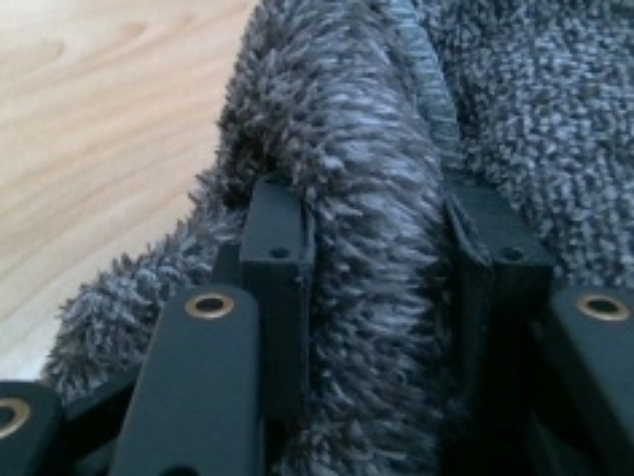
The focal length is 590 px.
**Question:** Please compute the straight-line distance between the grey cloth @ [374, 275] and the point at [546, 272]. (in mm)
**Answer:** 24

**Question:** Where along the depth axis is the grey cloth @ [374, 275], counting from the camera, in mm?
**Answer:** 87

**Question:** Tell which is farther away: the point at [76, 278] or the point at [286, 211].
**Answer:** point at [76, 278]

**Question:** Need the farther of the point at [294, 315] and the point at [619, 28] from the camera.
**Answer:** point at [619, 28]

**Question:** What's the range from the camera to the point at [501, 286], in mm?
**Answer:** 77

